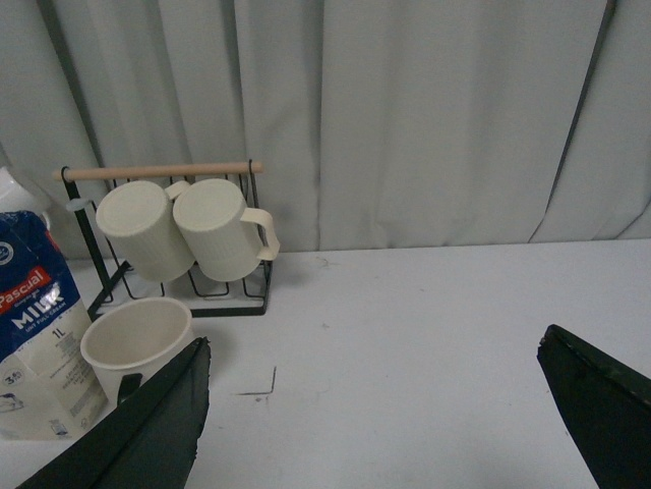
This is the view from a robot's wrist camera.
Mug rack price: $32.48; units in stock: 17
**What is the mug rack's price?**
The mug rack costs $32.48.

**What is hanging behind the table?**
A pale curtain.

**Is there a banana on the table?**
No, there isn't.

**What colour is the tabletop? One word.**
White

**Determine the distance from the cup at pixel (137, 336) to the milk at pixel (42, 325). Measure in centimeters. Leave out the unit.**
9.9

